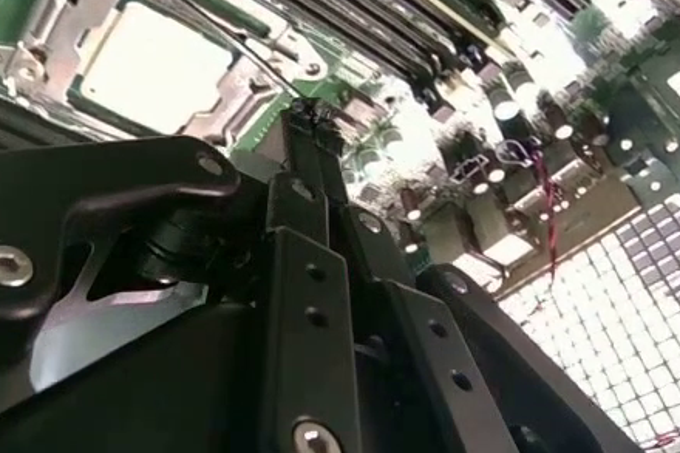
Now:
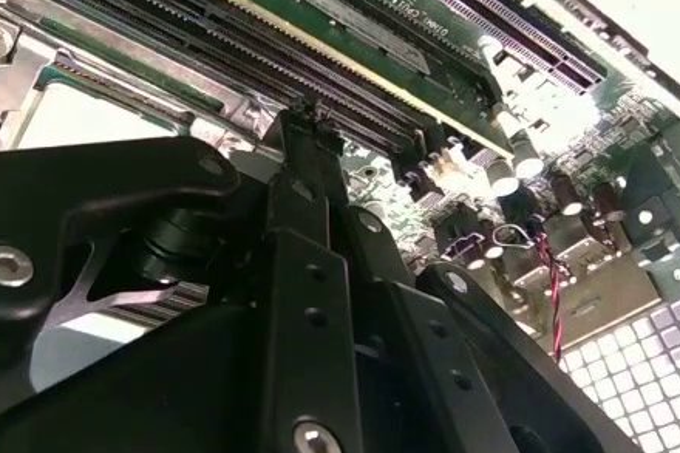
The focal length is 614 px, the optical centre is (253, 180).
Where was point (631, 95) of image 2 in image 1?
[611, 28]
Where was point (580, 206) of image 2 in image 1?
[570, 131]
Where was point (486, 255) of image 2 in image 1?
[489, 179]
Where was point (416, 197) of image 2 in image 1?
[432, 112]
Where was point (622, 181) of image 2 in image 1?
[605, 115]
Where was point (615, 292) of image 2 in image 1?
[601, 207]
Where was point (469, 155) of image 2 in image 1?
[477, 70]
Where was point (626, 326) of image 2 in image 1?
[611, 234]
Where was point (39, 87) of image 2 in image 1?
[119, 7]
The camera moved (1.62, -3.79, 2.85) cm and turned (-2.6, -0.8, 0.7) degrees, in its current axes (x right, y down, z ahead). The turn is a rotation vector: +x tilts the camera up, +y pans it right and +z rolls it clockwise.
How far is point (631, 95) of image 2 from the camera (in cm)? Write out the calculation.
In image 1: (611, 28)
Lens distortion: small
With the camera's turn undone = (611, 28) rotated by (2.6, 0.8, -0.7) degrees = (625, -8)
Disparity in y = -8 − 95 = -103 px
Pixels from centre = -8 − 180 = -188 px
Depth = (focal length × move down − pixels from centre × move ahead) / disparity = (614 × (-3.79) − (-188) × 2.85) / (-103) = (-2327.06 − (-535.8)) / (-103) = -1791.26 / (-103) = 17.4 cm
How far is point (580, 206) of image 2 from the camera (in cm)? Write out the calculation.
In image 1: (570, 131)
Lens distortion: small
With the camera's turn undone = (570, 131) rotated by (2.6, 0.8, -0.7) degrees = (582, 98)
Disparity in y = 98 − 206 = -108 px
Pixels from centre = 98 − 180 = -82 px
Depth = (focal length × move down − pixels from centre × move ahead) / disparity = (614 × (-3.79) − (-82) × 2.85) / (-108) = (-2327.06 − (-233.7)) / (-108) = -2093.36 / (-108) = 19.4 cm
